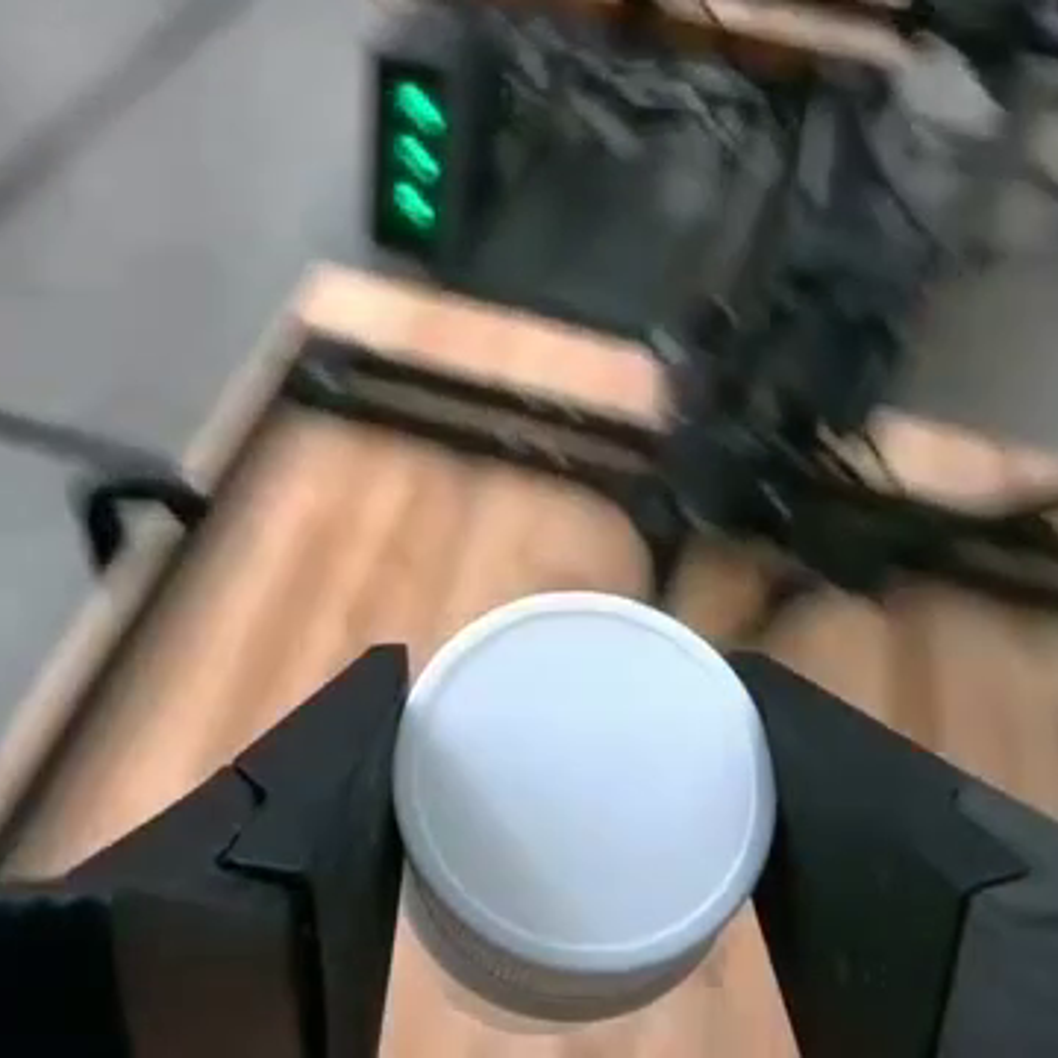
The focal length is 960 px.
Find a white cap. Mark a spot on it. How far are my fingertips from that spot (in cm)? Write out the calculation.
Where the fingertips would meet: at (582, 704), depth ≈ 11.0 cm
White cap: at (583, 747), depth ≈ 8.9 cm
Ahead = object depth - fingertip depth = 8.9 - 11.0 = -2.1 cm
Right of the fingertips ≈ -0.2 cm
Down from the fingertips ≈ 0.1 cm
Straight-line distance = √(ahead² + right² + down²) = √((-2.1)² + (-0.2)² + 0.1²) = 2.1 cm
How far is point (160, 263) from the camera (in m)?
2.25
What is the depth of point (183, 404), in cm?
196.0
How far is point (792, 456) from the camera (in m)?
0.59
